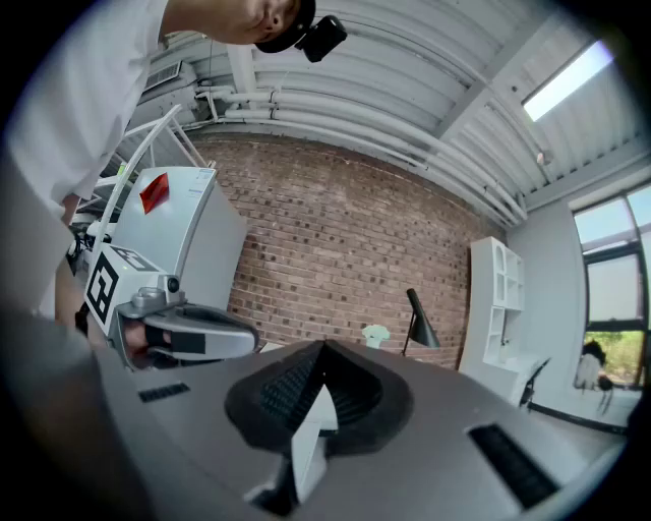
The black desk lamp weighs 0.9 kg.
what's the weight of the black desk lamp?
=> 0.9 kg
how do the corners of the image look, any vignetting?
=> Yes, the corners are dark and blacked out, like a fisheye lens.
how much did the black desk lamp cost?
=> Can't tell the price of the lamp from a photo.
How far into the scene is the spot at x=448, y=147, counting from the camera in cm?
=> 98.3 cm
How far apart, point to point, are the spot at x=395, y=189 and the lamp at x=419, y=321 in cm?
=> 120.4 cm
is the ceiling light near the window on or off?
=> It's on.
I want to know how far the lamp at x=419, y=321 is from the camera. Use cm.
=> 61.8 cm
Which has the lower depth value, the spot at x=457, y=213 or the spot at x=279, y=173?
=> the spot at x=279, y=173
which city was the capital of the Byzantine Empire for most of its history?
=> It was Constantinople, now Istanbul.
